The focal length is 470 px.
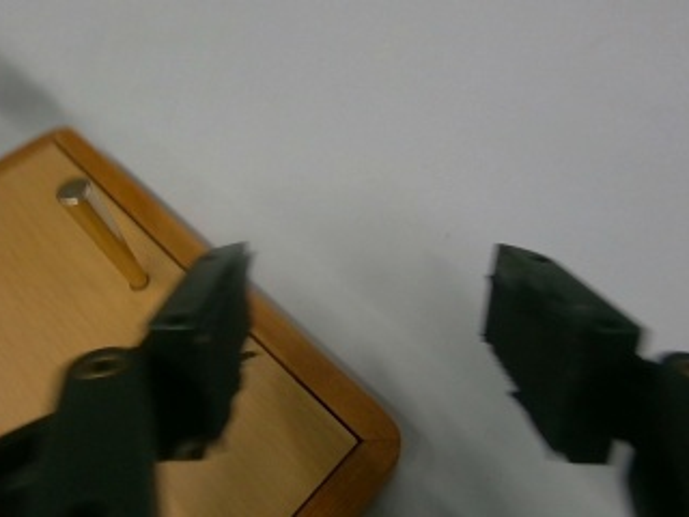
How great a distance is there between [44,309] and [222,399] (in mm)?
86

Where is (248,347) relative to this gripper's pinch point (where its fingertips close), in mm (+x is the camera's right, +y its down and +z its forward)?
(-29, 17, 9)

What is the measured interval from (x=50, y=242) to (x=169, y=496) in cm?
9.0

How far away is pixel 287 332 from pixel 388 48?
0.167m

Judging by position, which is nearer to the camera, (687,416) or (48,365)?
(687,416)

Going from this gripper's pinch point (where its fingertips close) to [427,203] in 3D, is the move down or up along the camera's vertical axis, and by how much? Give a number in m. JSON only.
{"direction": "up", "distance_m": 0.027}

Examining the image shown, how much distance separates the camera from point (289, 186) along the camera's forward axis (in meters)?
0.182

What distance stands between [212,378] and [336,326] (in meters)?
0.080

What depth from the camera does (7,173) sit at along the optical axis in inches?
6.35

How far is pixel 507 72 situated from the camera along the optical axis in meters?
0.217

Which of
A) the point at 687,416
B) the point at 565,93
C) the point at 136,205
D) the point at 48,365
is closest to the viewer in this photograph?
the point at 687,416

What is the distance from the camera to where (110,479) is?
0.046 meters

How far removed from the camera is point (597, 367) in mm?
69

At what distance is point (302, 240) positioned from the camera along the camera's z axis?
0.547ft

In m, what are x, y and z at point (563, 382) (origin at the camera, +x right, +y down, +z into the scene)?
(0.033, 0.019, 0.073)

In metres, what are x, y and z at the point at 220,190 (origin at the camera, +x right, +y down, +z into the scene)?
(-0.049, -0.027, 0.182)

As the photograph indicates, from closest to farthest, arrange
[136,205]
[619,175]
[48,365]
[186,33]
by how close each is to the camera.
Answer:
[48,365] → [136,205] → [619,175] → [186,33]

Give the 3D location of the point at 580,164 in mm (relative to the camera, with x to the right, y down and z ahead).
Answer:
(90, -36, 183)

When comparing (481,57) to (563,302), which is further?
(481,57)

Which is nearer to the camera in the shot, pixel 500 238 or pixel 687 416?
pixel 687 416

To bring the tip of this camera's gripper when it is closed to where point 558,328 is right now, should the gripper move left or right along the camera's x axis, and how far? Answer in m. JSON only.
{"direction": "right", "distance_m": 0.030}

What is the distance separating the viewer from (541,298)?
0.078m

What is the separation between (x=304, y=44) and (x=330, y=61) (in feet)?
0.067

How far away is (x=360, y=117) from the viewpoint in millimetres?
203

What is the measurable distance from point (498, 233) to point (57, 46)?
0.816ft

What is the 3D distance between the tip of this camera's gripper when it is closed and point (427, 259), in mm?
54

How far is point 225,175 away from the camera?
0.186m
